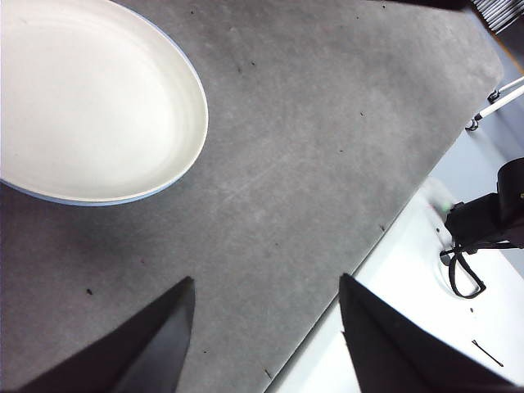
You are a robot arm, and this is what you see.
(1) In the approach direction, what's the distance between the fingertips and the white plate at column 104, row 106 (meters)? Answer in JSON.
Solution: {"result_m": 0.223}
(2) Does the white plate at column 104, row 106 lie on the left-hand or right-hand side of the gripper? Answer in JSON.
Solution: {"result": "left"}
